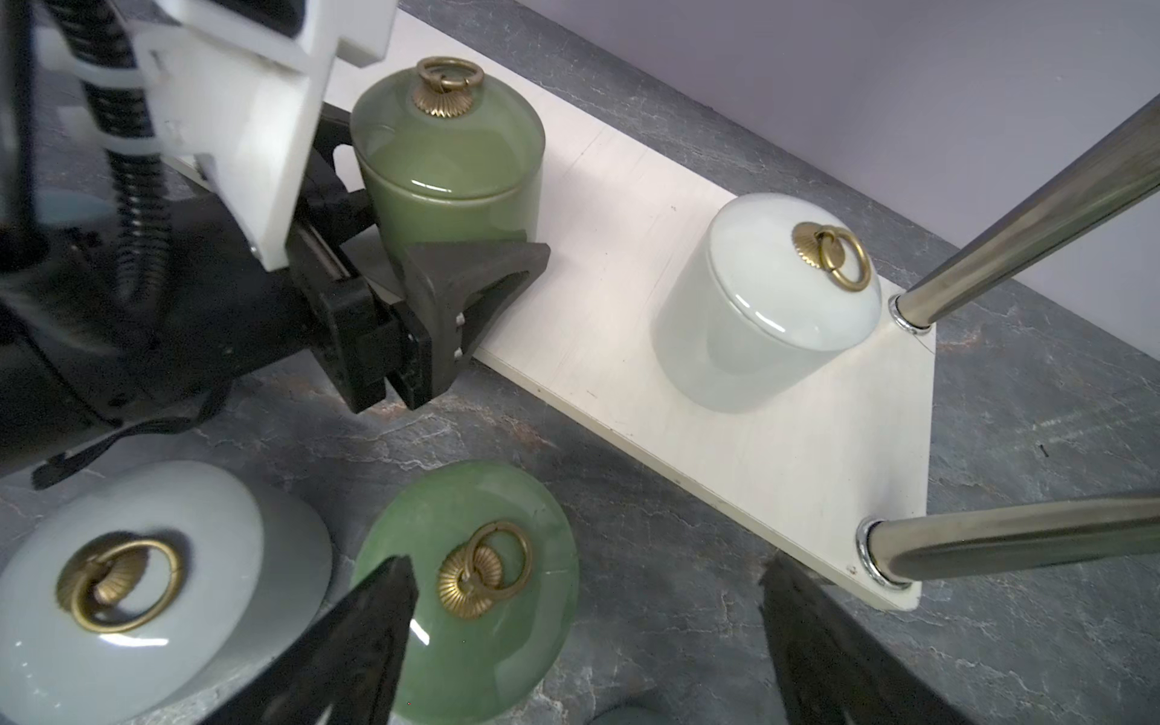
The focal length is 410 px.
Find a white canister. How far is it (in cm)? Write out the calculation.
Position in the image: (775, 298)
Edge pixels: (710, 224), (806, 376)
Apparent span = sqrt((806 - 710)**2 + (376 - 224)**2) = 180 px
Actual span ~ 7.1 cm
Distance = focal length * actual span / apparent span = 410 * 7.1 / 180 = 16.2 cm
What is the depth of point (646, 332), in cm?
23.1
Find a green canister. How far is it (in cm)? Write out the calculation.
Position in the image: (444, 132)
Edge pixels: (359, 162), (544, 142)
Apparent span = sqrt((544 - 359)**2 + (162 - 142)**2) = 186 px
Actual span ~ 6.6 cm
Distance = focal length * actual span / apparent span = 410 * 6.6 / 186 = 14.5 cm
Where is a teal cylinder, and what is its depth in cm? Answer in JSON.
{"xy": [473, 663], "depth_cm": 13.1}
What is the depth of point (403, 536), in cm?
14.2
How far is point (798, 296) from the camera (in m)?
0.149
